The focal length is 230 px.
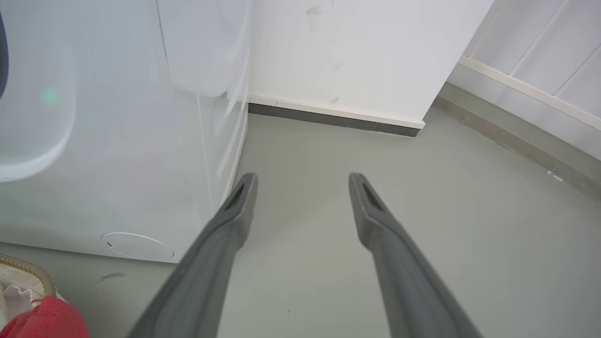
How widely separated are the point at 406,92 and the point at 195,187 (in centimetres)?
80.6

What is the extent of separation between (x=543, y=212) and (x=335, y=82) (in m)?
0.850

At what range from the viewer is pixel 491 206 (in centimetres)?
74.1

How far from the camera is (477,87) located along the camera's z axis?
1246 mm

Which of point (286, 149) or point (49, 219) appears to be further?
point (286, 149)

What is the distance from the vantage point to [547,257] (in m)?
0.627

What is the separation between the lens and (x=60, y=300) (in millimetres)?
269

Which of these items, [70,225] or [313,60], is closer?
[70,225]

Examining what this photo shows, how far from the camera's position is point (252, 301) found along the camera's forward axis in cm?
44.4

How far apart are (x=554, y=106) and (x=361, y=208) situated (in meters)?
1.550

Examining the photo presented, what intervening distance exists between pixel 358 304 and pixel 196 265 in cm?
49.9

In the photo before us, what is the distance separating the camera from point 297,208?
618mm

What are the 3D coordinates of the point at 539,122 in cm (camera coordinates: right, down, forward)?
(121.8, -22.5, 112.2)

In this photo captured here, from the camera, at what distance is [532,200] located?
79.3 centimetres

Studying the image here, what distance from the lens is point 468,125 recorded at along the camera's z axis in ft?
3.660

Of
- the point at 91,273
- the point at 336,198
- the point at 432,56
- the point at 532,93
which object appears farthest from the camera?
the point at 532,93

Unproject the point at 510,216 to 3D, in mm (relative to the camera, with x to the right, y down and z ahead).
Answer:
(678, 160, 721)

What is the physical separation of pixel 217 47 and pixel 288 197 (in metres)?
0.415

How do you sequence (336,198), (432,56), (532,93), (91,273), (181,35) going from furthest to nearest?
(532,93), (432,56), (336,198), (91,273), (181,35)

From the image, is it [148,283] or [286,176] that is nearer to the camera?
[148,283]

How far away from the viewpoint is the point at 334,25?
0.692 m

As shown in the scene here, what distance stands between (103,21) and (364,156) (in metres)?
0.764

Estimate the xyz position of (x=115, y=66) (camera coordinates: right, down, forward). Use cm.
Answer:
(-14.3, -7.8, 17.5)
